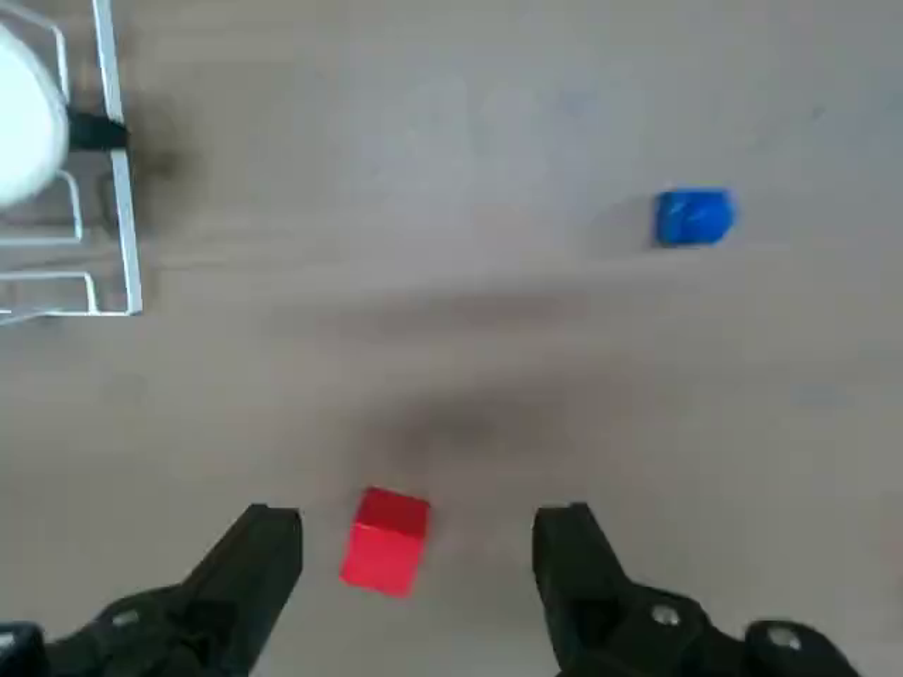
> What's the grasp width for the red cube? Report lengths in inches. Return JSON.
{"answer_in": 2.0}
